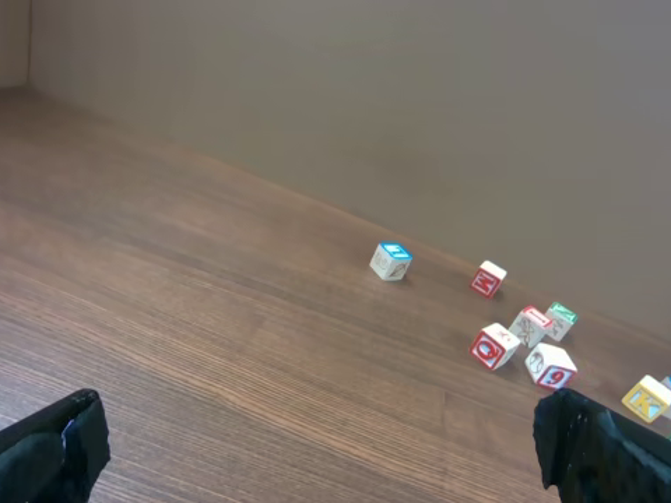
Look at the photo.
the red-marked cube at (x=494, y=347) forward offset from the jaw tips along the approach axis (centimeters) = 27.2
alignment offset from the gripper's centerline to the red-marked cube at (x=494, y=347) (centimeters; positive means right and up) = [15.3, -19.4]
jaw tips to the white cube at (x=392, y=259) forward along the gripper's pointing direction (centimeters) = 37.1
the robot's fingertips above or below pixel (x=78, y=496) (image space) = above
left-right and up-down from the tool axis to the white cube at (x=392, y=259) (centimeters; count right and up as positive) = [6.6, -15.2]
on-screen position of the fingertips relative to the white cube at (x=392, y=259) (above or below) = below
